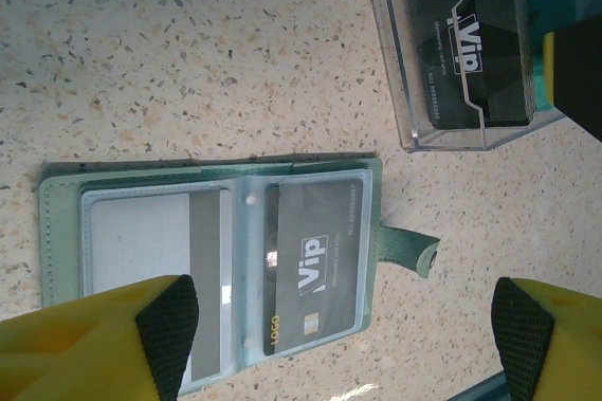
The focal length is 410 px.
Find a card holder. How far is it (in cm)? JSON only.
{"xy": [64, 212], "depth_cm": 15.1}
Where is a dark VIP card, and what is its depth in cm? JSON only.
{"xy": [315, 263], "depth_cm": 20.8}
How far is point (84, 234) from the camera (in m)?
0.151
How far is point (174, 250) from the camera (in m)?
0.169
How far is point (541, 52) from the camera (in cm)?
20.6
